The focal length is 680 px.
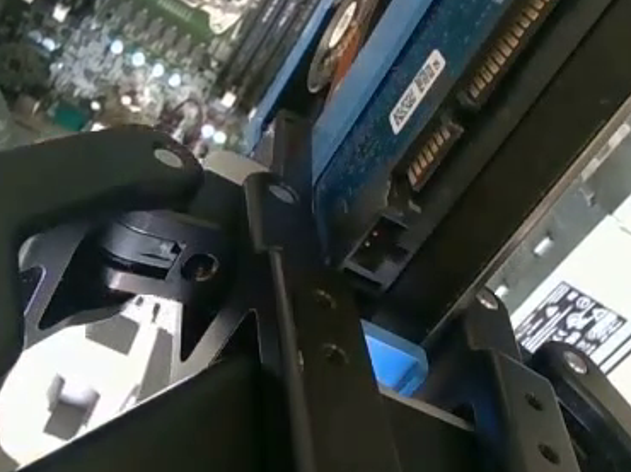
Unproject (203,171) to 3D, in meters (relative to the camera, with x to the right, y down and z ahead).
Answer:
(-0.019, -0.011, 0.118)

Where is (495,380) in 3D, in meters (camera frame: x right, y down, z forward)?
(0.026, 0.021, 0.100)

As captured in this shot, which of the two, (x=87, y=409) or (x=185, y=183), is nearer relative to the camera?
(x=185, y=183)

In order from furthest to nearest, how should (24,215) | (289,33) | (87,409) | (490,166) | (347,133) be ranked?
(87,409)
(289,33)
(347,133)
(490,166)
(24,215)

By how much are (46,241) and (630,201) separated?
314mm

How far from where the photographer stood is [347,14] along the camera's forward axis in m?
0.18

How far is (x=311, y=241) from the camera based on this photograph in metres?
0.11

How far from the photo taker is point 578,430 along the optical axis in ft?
0.36

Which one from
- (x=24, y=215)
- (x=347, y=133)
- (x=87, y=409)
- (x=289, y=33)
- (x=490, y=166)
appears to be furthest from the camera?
(x=87, y=409)

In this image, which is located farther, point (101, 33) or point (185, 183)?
point (101, 33)

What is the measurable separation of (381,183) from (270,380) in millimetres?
47

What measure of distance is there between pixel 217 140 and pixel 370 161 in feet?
1.20

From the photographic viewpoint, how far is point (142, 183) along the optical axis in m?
0.10

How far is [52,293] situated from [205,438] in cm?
3.6

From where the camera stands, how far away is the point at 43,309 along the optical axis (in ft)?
0.31

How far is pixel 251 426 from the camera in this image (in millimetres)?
79

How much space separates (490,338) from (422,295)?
14 mm

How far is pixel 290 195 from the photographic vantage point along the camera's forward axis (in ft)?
0.40

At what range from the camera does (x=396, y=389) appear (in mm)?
120

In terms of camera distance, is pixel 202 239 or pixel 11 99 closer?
pixel 202 239

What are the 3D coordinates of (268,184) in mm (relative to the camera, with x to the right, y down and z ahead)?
(-8, -9, 120)

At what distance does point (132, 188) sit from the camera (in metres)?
0.10

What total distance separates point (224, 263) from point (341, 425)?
44 mm
